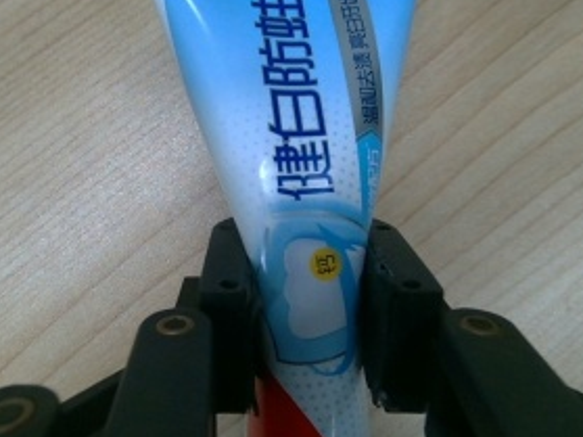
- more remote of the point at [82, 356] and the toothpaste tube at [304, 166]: point at [82, 356]
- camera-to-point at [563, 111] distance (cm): 12
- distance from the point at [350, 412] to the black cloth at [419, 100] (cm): not in view
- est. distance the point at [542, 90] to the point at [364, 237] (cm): 7
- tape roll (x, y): no tape roll in view
